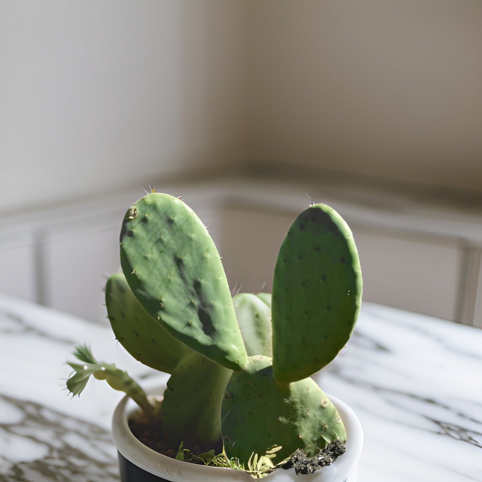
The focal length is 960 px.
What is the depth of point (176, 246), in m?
0.435
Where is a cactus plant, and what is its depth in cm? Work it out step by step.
Position in the image: (236, 329)
Edge pixels: (123, 225), (344, 433)
Span in pixels = sqrt((344 - 123)**2 + (433 - 225)**2) = 303 px
Physical span ~ 13.8 cm
Depth = focal length * physical span / span in pixels = 960 * 13.8 / 303 = 43.7 cm
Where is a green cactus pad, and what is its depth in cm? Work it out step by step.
Position in the image: (314, 294)
Edge pixels: (299, 379), (327, 205)
Span in pixels = sqrt((327 - 299)**2 + (379 - 205)**2) = 176 px
Physical span ~ 7.6 cm
Depth = focal length * physical span / span in pixels = 960 * 7.6 / 176 = 41.5 cm
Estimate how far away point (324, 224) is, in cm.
41.3
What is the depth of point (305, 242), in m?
0.418
